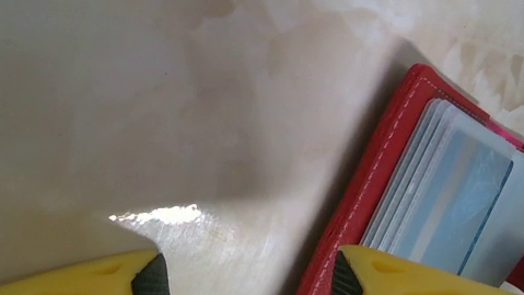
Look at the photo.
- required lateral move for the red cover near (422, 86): right
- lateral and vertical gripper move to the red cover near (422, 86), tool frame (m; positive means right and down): (0.05, -0.03)
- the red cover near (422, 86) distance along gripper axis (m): 0.03
